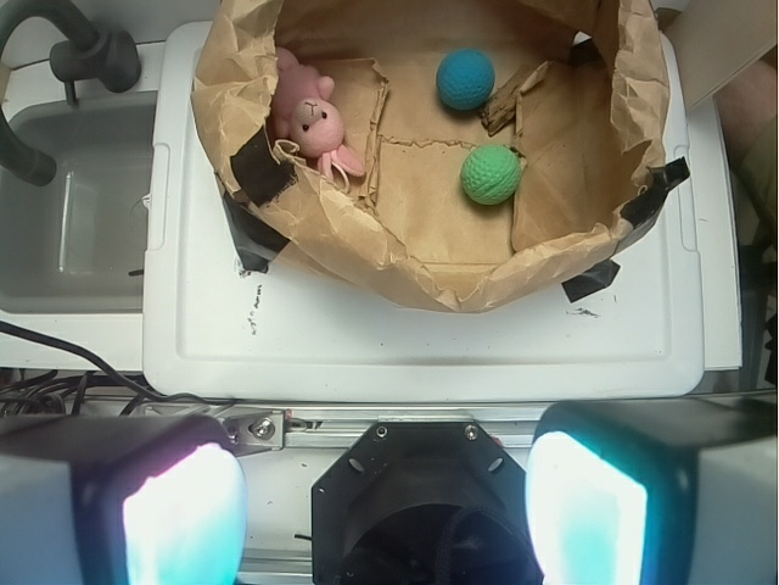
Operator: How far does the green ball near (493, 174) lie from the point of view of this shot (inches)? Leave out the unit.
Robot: 10.3
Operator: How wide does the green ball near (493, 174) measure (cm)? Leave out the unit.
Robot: 4.1
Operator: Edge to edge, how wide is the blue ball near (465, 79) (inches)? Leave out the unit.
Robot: 1.6
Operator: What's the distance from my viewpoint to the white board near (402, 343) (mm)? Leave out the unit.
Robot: 287
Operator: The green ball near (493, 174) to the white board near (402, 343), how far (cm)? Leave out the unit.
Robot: 13.0
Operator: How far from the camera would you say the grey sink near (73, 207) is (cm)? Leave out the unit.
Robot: 32.3
